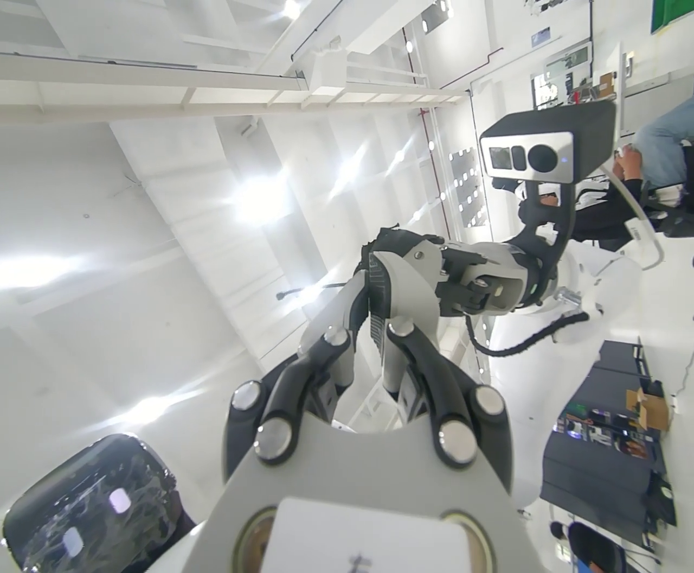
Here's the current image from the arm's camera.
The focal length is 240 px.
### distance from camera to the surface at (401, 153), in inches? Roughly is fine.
Approx. 248 inches

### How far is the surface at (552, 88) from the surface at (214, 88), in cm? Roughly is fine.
Approx. 665 centimetres

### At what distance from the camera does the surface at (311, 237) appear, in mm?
Approx. 5090 millimetres

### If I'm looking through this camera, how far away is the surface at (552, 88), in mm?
Approx. 5272 millimetres

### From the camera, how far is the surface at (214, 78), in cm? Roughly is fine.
Approx. 365 centimetres

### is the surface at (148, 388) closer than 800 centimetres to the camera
Yes

